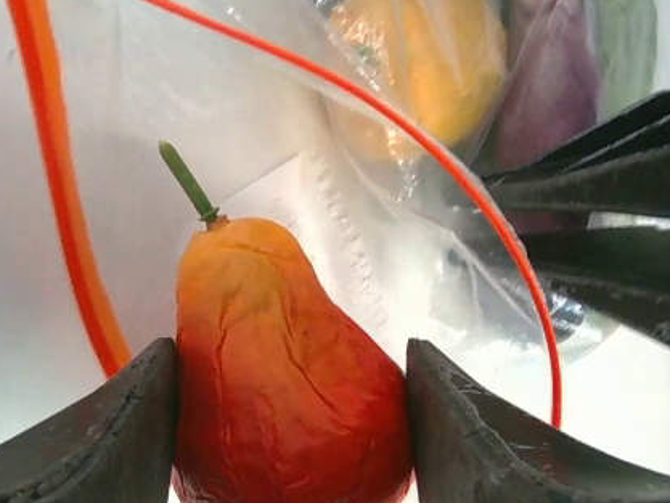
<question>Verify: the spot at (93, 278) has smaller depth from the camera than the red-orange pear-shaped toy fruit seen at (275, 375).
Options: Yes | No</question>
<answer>No</answer>
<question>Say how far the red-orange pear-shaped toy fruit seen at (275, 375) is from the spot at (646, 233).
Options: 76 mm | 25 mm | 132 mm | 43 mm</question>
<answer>132 mm</answer>
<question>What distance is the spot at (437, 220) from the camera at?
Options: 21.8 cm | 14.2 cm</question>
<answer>21.8 cm</answer>
